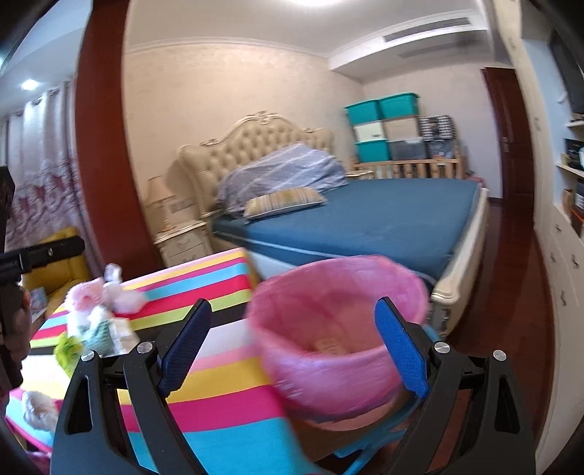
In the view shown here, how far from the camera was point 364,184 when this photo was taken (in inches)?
80.24

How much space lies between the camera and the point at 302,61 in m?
2.606

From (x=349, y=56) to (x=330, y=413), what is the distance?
4.040 metres

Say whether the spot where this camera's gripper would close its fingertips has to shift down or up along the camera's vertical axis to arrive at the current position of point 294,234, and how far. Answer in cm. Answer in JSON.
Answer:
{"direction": "up", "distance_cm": 7.4}

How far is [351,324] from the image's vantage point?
38.6 cm

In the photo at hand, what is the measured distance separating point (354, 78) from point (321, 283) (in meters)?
4.442

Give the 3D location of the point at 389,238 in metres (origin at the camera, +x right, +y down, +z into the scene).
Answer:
(0.349, -0.014, 0.777)

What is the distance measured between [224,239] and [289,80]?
7.707 ft

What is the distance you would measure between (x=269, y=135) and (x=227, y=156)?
0.576 meters

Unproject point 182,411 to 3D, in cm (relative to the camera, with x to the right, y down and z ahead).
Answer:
(-11.9, 17.9, 16.7)

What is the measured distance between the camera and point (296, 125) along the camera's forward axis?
2.668 meters

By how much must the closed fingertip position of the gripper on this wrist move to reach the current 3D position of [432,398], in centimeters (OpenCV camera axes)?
(3.9, 0.8, -8.5)

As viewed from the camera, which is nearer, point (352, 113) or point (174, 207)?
point (174, 207)

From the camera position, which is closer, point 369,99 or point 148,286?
point 148,286

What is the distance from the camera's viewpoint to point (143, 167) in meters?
1.684

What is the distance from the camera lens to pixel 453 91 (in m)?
2.247

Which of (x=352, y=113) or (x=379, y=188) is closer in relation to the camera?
(x=379, y=188)

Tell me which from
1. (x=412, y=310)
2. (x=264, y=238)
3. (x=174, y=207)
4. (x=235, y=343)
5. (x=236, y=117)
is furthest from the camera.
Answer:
(x=236, y=117)

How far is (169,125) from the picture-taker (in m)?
1.767

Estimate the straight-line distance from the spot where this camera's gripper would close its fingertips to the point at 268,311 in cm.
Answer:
19.3

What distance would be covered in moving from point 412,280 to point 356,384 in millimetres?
165

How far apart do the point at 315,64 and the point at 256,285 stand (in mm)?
3736

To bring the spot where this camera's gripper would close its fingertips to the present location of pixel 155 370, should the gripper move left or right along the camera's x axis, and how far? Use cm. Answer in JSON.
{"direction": "left", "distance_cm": 5.1}

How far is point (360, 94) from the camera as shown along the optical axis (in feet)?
11.241

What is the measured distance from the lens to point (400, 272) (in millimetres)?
307

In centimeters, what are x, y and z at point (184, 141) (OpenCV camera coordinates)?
(-108.9, -100.7, 189.6)

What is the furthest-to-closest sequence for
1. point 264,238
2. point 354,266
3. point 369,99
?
point 369,99 > point 264,238 > point 354,266
